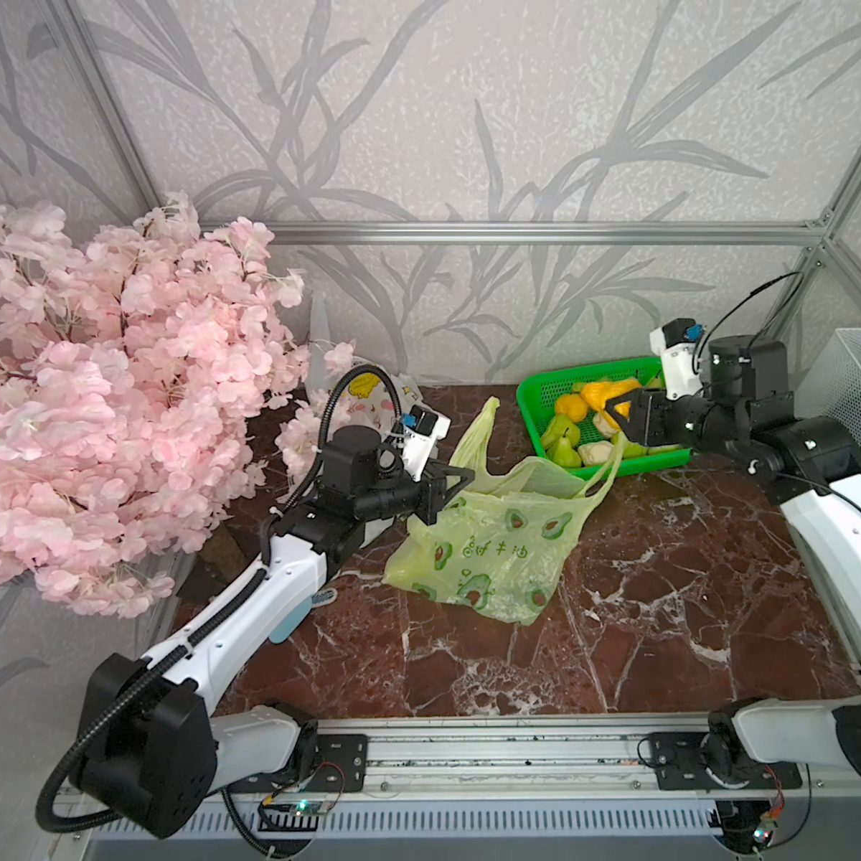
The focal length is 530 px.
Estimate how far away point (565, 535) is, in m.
0.832
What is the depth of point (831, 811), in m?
0.708
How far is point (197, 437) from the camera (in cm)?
57.6
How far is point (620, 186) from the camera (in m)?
0.926
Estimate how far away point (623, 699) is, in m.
0.808
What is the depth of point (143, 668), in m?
0.423
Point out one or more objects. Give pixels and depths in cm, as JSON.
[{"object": "aluminium base rail", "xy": [589, 777], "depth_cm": 73.9}, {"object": "pink artificial blossom tree", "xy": [73, 412], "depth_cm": 42.3}]
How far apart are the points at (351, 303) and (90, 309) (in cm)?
55.0
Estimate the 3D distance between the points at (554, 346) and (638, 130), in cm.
46.3
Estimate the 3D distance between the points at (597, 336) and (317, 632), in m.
0.823
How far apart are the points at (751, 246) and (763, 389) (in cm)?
65.4
